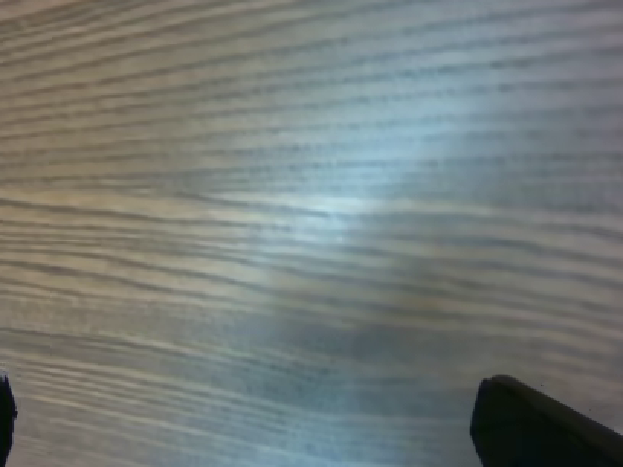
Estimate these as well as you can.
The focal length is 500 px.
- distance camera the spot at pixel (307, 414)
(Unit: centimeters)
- approximately 21.7 centimeters
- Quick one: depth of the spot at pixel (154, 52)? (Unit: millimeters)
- approximately 221 millimeters
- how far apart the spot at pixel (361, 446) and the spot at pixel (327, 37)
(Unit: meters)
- approximately 0.173 meters
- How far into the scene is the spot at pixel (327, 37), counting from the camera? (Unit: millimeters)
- approximately 209 millimeters
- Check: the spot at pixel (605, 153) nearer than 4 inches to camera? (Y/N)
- N
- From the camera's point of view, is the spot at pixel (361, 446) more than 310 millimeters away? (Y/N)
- N
